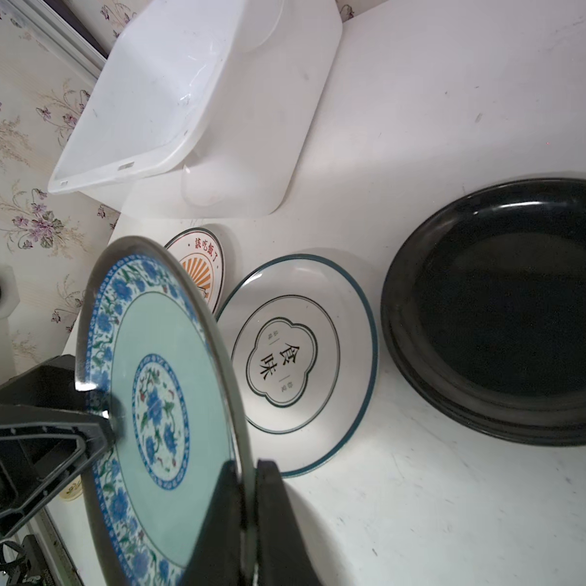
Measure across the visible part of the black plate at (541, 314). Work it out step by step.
Physical span ≈ 14.7 cm
Edges: (544, 177), (544, 445)
Span in the image = 445 - 177 = 268 px
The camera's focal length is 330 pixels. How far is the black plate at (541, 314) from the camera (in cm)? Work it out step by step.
Depth = focal length × physical span / span in the image = 330 × 14.7 / 268 = 18.1 cm
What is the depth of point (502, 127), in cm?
24.8
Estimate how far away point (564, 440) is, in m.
0.160
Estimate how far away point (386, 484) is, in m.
0.216
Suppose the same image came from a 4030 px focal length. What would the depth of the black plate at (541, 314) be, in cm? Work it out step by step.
Depth = focal length × physical span / span in the image = 4030 × 14.7 / 268 = 221.0 cm
